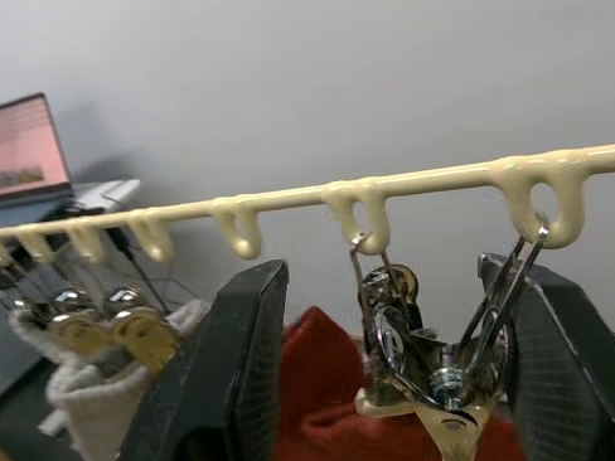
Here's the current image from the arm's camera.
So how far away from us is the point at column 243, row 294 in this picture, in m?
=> Roughly 0.082 m from the viewpoint.
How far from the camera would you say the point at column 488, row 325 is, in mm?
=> That's 88 mm.
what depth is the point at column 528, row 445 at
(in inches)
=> Depth: 3.1 in.
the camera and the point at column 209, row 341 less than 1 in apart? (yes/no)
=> No.
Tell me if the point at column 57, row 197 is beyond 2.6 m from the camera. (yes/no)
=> No.
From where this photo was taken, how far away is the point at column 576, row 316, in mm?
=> I'd estimate 71 mm.
